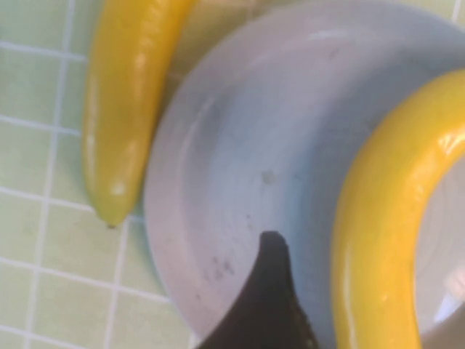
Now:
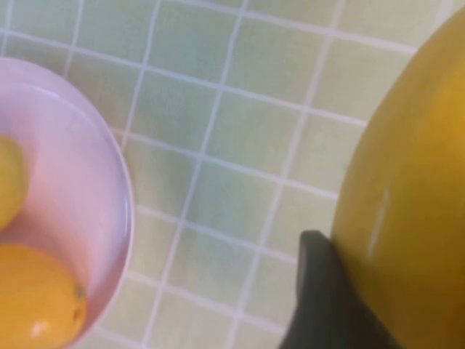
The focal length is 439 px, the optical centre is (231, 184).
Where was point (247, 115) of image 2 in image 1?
out of view
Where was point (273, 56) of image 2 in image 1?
out of view
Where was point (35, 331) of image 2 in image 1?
out of view
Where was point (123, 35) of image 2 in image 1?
out of view
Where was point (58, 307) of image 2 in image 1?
out of view
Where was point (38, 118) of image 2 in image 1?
out of view
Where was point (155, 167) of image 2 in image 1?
out of view
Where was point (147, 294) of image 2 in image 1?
out of view
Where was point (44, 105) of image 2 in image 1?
out of view
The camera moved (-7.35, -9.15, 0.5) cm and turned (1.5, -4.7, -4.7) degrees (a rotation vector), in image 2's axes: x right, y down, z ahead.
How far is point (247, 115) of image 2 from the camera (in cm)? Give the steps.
Match in image 1: out of view, so can't triangulate
Depth by eye ≈ 26.0 cm
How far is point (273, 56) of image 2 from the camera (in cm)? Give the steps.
Match in image 1: out of view, so can't triangulate
Depth by eye ≈ 25.6 cm
